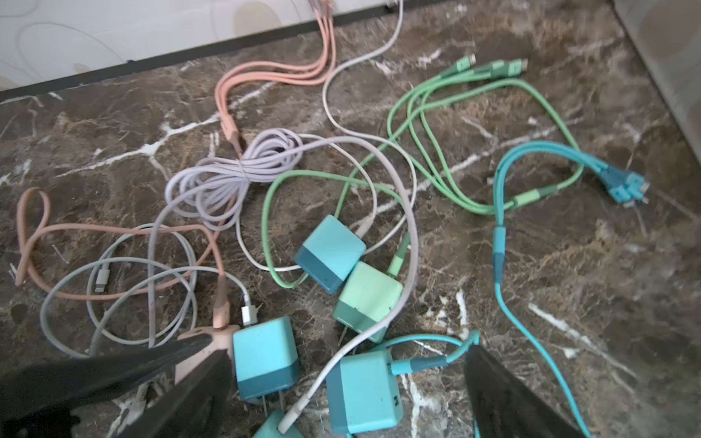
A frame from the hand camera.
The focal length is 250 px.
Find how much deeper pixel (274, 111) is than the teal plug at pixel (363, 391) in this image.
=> 9.2 cm
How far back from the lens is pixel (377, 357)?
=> 17.2 cm
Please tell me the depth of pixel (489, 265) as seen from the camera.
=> 21.4 cm
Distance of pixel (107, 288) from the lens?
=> 22.7 cm
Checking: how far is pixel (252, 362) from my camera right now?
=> 18.3 cm
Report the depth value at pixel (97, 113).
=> 27.0 cm
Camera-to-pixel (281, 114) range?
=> 25.7 cm
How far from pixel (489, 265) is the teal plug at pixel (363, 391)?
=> 13.8 cm
